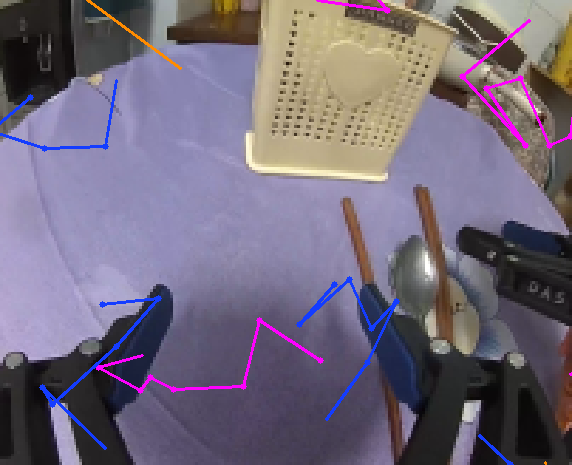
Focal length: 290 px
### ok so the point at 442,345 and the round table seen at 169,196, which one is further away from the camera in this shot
the round table seen at 169,196

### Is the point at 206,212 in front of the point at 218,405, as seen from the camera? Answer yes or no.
no

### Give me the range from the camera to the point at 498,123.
23.1in

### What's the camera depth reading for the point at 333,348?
6.1in

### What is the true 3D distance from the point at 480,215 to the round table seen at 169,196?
11.6in

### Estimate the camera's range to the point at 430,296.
6.9in

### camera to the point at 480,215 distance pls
10.1in

